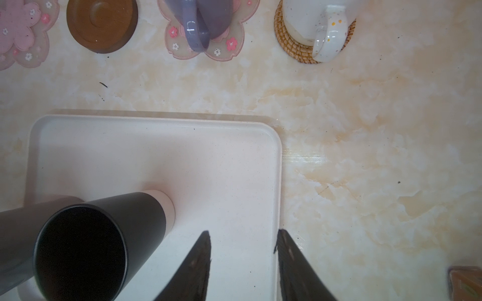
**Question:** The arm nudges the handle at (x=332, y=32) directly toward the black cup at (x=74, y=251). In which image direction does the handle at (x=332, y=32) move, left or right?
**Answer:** left

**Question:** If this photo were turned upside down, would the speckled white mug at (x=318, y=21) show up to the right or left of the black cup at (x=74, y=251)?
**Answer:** left

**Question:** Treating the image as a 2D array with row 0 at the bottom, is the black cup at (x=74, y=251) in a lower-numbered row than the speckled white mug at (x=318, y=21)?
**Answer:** yes

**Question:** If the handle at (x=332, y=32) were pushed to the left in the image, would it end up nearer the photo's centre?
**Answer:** yes

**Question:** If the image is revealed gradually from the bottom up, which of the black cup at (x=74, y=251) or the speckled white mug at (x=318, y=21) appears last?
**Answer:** the speckled white mug

